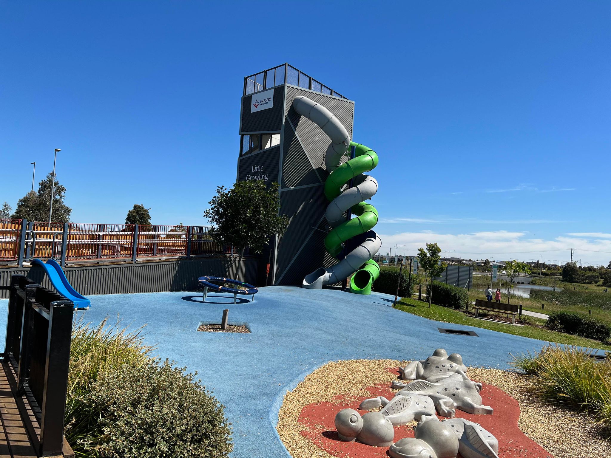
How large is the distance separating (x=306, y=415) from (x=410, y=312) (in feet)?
47.9

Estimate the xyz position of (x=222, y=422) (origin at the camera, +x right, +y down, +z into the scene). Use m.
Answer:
(-0.80, 1.86, 3.92)

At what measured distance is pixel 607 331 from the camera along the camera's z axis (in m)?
21.2

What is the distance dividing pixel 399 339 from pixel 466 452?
8255 millimetres

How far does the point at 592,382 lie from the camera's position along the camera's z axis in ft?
23.9

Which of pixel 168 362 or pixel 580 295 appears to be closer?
pixel 168 362

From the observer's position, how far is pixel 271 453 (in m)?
4.63

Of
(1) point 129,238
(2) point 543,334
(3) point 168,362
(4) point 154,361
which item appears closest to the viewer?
(4) point 154,361

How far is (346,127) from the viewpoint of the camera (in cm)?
2797

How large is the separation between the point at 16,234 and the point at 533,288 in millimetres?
59872

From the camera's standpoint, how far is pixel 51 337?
2.80 meters

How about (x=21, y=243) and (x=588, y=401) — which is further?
(x=21, y=243)

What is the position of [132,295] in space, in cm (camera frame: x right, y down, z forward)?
(-631, 241, 1488)

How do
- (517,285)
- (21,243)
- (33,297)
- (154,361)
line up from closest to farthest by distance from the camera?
1. (33,297)
2. (154,361)
3. (21,243)
4. (517,285)

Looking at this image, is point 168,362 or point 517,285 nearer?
point 168,362

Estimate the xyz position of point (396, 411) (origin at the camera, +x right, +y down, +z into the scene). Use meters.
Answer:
(1.35, 2.72, 6.11)

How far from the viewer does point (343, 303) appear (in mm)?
18672

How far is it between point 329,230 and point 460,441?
22.0m

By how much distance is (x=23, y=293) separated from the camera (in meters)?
3.91

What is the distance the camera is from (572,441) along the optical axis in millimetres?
6031

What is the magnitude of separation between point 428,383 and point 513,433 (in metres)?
1.44

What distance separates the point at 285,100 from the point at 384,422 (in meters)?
21.0

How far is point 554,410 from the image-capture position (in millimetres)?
7250
